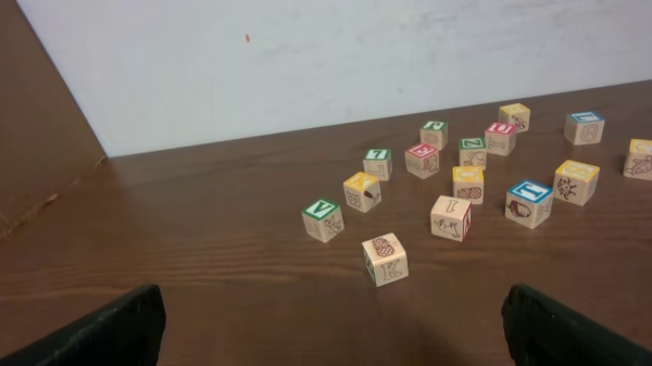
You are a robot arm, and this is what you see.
**Which way should the end effector shift to line up with the block located at (383, 249), left or right?**
Pretty sure it's right.

**How far do the arm's fingertips sit from the cube located at (529, 194)?**
Around 11.6 inches, I'd say.

**how far is the block located at (383, 249) in front of gripper along the direction its pointing**
6.9 inches or so.

